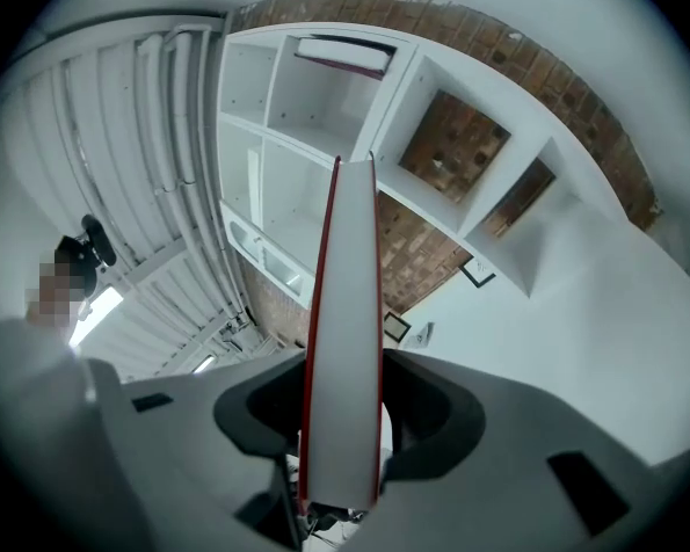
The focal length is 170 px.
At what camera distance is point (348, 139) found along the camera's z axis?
513mm

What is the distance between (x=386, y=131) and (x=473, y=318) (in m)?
0.57

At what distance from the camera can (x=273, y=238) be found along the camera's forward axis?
2.321ft

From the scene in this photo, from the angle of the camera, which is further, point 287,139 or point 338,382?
point 287,139

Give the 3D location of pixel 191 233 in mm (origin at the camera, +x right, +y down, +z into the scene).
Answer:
(-1352, -355, 1254)

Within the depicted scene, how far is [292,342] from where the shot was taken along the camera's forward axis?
2.88 m

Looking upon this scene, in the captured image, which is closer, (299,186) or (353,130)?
(353,130)

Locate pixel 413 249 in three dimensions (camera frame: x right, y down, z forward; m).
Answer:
(0.299, -0.113, 0.729)

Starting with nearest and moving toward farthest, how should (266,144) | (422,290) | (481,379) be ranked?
1. (481,379)
2. (266,144)
3. (422,290)

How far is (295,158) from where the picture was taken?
0.57 meters

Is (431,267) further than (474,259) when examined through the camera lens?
Yes

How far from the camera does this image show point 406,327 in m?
0.91

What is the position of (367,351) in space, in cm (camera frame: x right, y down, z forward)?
(1.2, 4.3, 9.6)

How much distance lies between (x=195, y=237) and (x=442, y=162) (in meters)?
2.16

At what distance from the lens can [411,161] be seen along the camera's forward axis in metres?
0.52

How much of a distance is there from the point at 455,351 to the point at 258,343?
198.27 inches

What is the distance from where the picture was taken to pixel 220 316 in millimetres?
2996

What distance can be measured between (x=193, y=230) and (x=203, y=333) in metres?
2.18

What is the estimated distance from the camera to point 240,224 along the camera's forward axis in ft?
2.45

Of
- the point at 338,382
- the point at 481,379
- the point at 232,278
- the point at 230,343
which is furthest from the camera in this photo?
the point at 230,343

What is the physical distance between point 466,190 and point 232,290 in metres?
2.75

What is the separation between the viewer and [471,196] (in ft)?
1.21

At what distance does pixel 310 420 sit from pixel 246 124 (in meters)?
0.70
